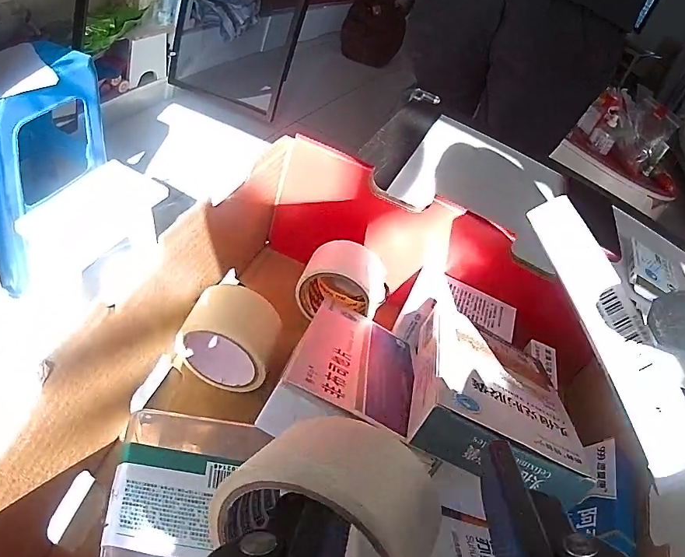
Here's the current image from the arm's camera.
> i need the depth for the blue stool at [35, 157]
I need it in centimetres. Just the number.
93.0
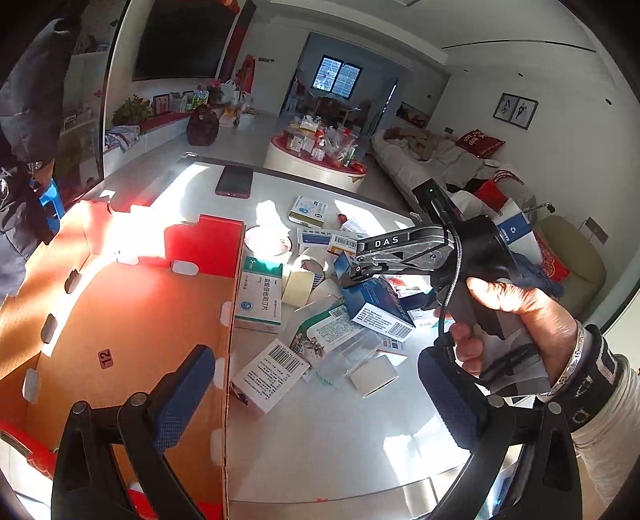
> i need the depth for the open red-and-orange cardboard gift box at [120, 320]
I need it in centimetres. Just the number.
21.0
